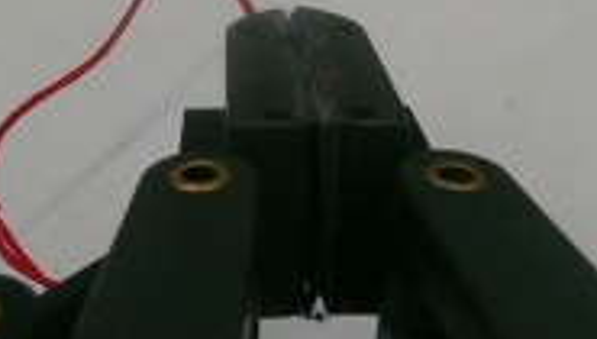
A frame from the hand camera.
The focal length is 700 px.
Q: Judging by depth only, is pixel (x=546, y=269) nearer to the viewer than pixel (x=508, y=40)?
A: Yes.
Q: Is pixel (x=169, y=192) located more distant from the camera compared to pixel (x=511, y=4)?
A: No.
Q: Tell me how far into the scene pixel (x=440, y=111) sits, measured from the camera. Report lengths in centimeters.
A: 16.5
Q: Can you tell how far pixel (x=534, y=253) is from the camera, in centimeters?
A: 6.9
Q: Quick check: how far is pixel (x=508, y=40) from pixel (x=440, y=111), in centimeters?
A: 2.7
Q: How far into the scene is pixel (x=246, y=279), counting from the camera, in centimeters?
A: 6.5
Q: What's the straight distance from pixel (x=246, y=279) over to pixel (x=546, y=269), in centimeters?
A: 2.8
